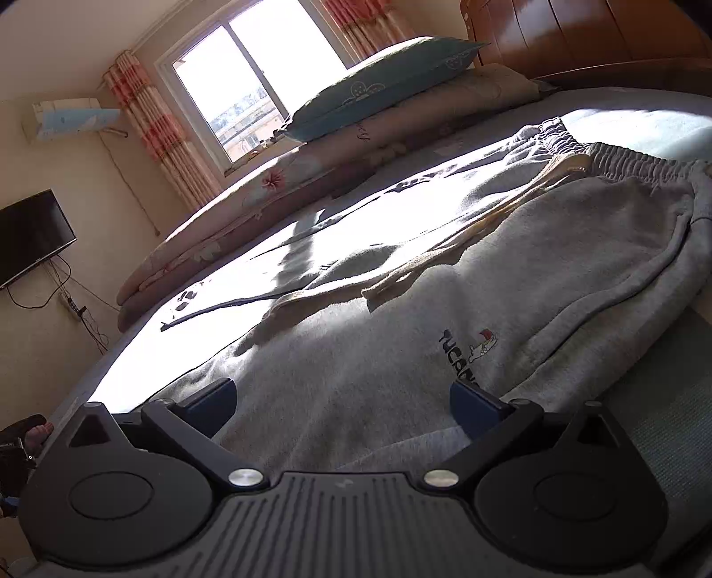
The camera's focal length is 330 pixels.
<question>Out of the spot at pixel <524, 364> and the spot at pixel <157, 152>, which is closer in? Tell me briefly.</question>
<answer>The spot at pixel <524, 364>, it seems.</answer>
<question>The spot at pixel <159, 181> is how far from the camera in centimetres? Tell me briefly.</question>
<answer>Close to 247.2 cm.</answer>
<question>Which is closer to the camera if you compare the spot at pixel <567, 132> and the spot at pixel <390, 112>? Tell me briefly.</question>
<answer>The spot at pixel <567, 132> is the nearer one.</answer>
